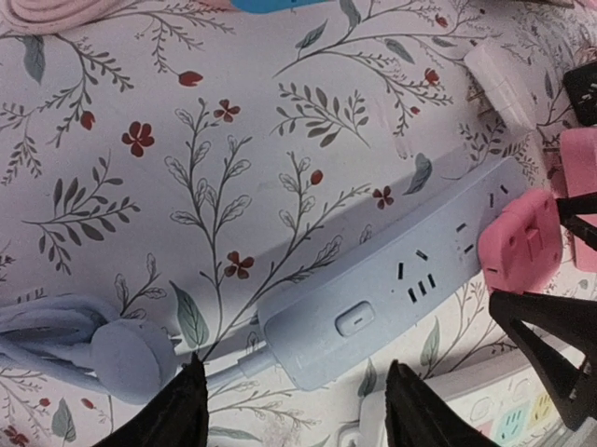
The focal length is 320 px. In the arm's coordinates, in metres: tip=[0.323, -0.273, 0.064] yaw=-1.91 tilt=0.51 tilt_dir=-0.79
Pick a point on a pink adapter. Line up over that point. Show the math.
Pink adapter: at (520, 247)
Where the gripper would land: (278, 345)
Offset right in the image ~ 0.124 m
Offset up in the image ~ 0.037 m
Image right, in the arm's axes = (cos(yaw), sin(yaw)) = (cos(-1.91), sin(-1.91)) = (-0.333, -0.943)
Image up, in the arm's axes = (-sin(yaw), cos(yaw)) = (0.943, -0.333)
Move = offset right * image right + offset up * image up = 0.124 * (-0.333, -0.943) + 0.037 * (0.943, -0.333) = (-0.006, -0.129) m
Target = tip + move = (0.323, -0.273) + (-0.006, -0.129) = (0.317, -0.402) m
Length of the move = sqrt((-0.006)**2 + (-0.129)**2) = 0.129 m
Already lined up (within 0.02 m)? 0.129 >= 0.02, so no
